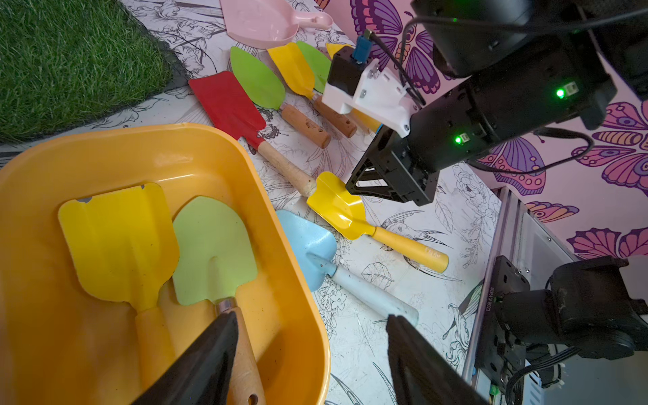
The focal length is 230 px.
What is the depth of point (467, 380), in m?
0.28
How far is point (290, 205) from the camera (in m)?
0.29
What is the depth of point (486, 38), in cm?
13.2
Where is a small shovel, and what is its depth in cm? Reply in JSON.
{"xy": [289, 59], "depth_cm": 36.6}
